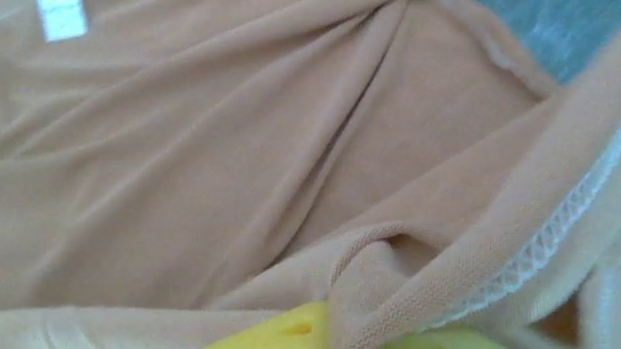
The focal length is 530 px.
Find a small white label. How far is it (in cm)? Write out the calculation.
Pixel: (62, 12)
Endpoints: (39, 17), (83, 8)
Span in pixels = sqrt((83 - 39)^2 + (17 - 8)^2) = 45 px
Actual span: about 2.9 cm
Depth = focal length * actual span / span in pixels = 530 * 2.9 / 45 = 34.2 cm
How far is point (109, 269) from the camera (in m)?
0.280
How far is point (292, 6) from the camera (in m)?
0.342
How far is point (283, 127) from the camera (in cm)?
30.9
